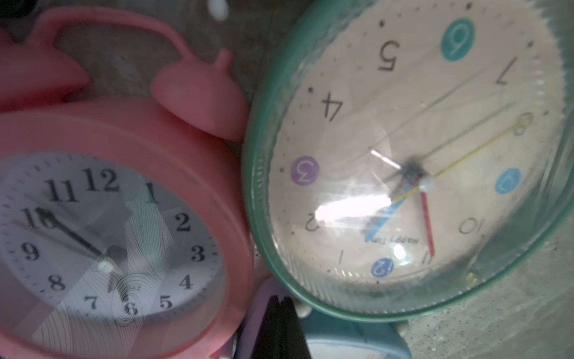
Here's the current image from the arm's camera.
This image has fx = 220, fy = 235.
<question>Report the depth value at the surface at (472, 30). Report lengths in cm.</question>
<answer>Close to 6.5cm.</answer>
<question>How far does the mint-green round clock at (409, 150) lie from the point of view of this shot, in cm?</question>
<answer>7.7cm, roughly.</answer>
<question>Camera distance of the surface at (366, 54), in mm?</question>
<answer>Its depth is about 63mm.</answer>
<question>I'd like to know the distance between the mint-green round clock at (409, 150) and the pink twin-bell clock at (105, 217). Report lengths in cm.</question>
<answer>Around 11.2cm.</answer>
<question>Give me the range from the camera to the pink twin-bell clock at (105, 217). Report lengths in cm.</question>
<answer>Estimated at 7.9cm.</answer>
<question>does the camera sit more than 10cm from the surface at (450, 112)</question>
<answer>nope</answer>
